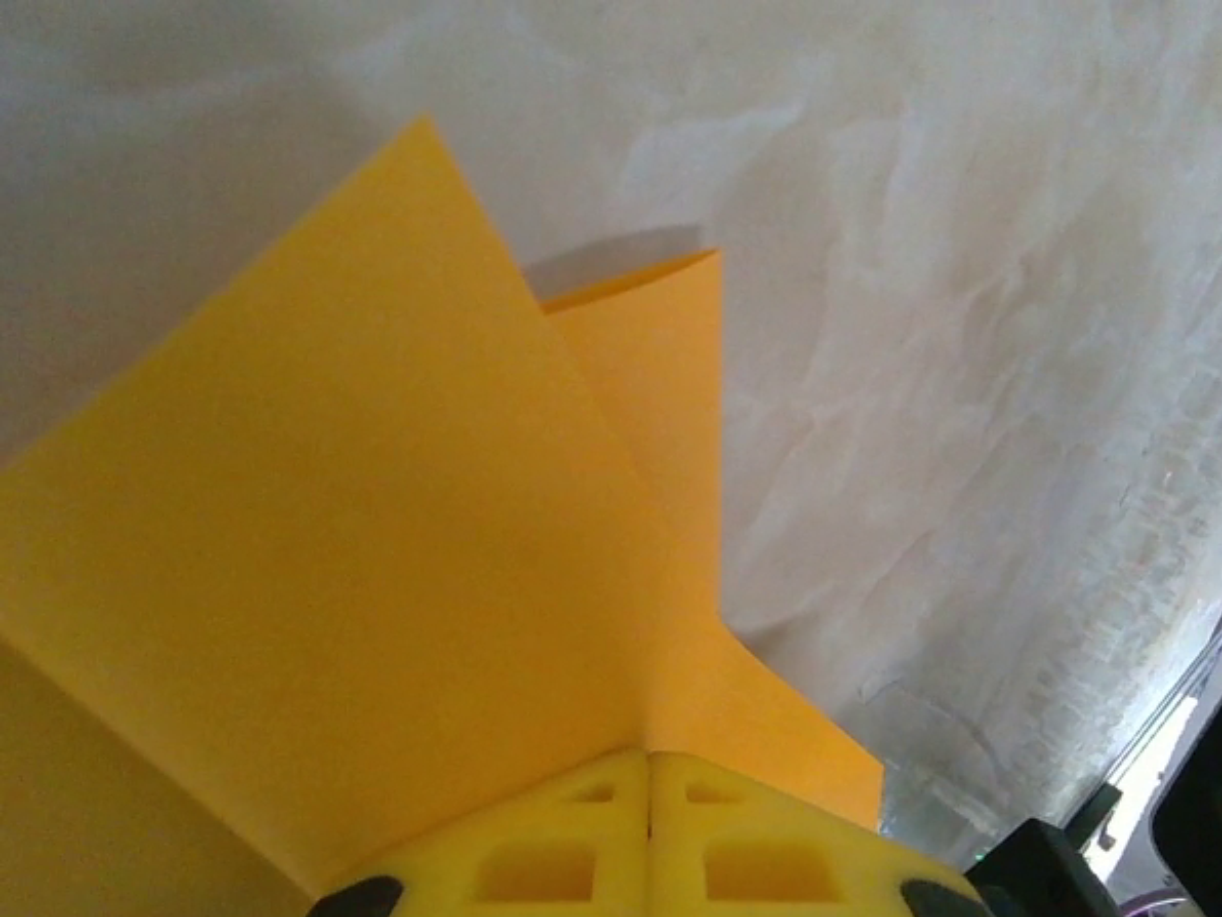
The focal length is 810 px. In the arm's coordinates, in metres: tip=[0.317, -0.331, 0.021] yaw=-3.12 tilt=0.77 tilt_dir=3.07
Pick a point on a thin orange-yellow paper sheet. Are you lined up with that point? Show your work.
Thin orange-yellow paper sheet: at (365, 559)
Going straight down, the gripper lands at: (618, 768)
Gap right in the picture: about -0.026 m
Gap up in the picture: about 0.044 m
Picture right, in the arm's axes = (cos(yaw), sin(yaw)) = (cos(-3.12), sin(-3.12)) = (-1.000, -0.022)
Picture up, in the arm's axes = (-sin(yaw), cos(yaw)) = (0.022, -1.000)
Move = gap right * picture right + gap up * picture up = -0.026 * (-1.000, -0.022) + 0.044 * (0.022, -1.000) = (0.027, -0.043) m
Goal = tip + move = (0.317, -0.331) + (0.027, -0.043) = (0.344, -0.374) m
Length of the move = sqrt(0.027^2 + (-0.043)^2) = 0.051 m
Lined up (within 0.02 m)? 0.051 >= 0.02, so no
